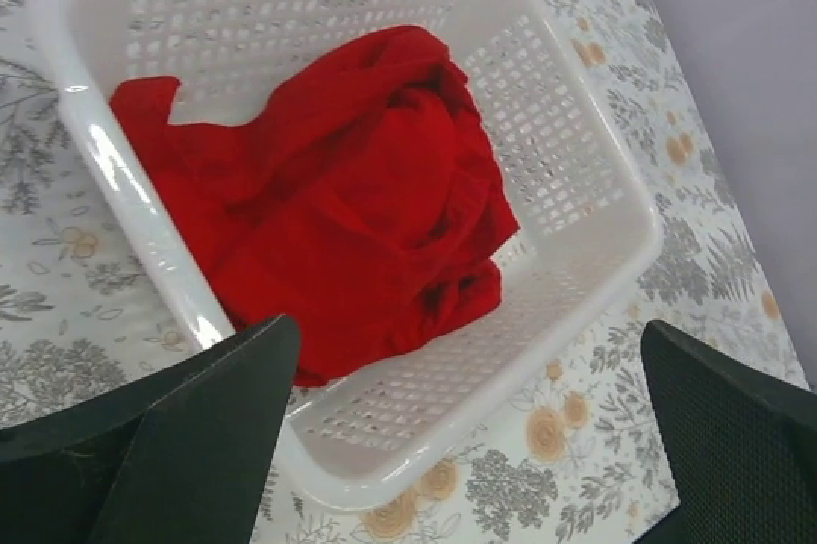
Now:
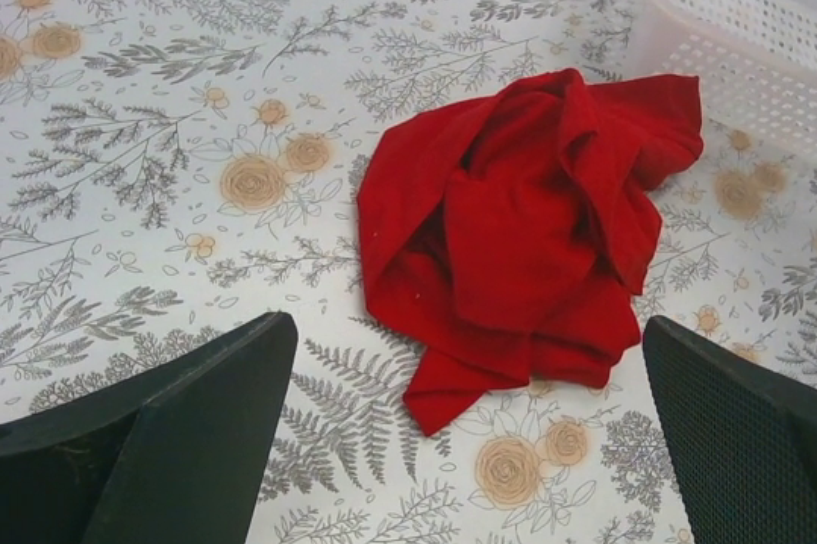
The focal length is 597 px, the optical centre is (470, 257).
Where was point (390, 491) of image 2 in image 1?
[276, 528]
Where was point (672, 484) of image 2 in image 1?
[522, 513]
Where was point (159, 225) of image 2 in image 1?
[27, 210]
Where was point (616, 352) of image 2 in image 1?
hidden
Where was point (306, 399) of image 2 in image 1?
hidden
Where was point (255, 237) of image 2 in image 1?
hidden
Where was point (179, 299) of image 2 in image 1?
[48, 304]
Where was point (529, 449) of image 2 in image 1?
hidden
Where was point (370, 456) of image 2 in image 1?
hidden
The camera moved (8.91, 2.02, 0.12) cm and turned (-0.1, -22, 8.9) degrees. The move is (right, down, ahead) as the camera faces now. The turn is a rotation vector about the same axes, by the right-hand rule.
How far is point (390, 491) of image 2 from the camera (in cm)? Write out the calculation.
Match in image 1: (276, 528)
Lens distortion: small
With the camera's turn undone = (276, 528) rotated by (0.1, 22, -8.9) degrees = (553, 526)
Parallax in x = 553 - 390 = 163 px
Pixels from centre = 553 - 470 = 83 px
Depth = (focal length * move right - pixels from centre * move ahead) / parallax = (597 * 8.91 - 83 * 0.12) / 163 = (5319.27 - 9.96) / 163 = 5309.31 / 163 = 32.6 cm
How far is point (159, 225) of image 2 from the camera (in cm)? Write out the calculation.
Match in image 1: (27, 210)
Lens distortion: small
With the camera's turn undone = (27, 210) rotated by (0.1, 22, -8.9) degrees = (313, 258)
Parallax in x = 313 - 159 = 154 px
Pixels from centre = 313 - 470 = -157 px
Depth = (focal length * move right - pixels from centre * move ahead) / parallax = (597 * 8.91 - (-157) * 0.12) / 154 = (5319.27 - (-18.84)) / 154 = 5338.11 / 154 = 34.7 cm
